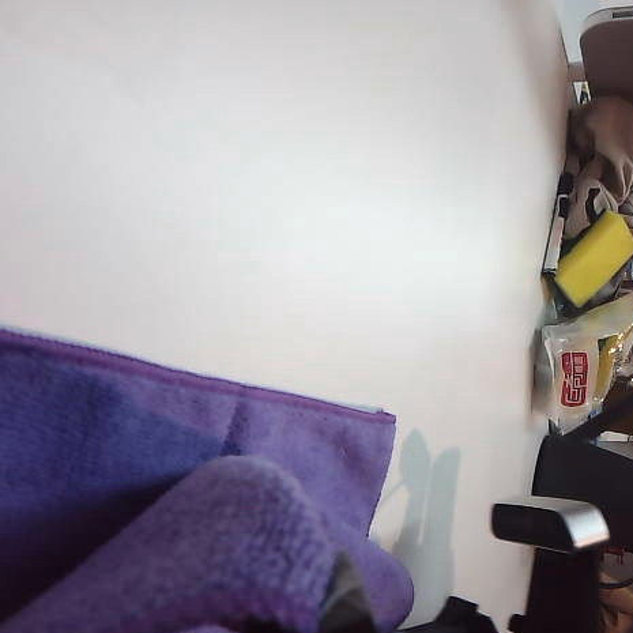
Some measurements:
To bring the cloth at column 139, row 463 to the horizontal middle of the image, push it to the right.
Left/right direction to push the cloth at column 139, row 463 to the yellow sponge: right.
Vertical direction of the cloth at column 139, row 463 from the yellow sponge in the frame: down
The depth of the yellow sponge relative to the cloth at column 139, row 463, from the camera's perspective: farther.
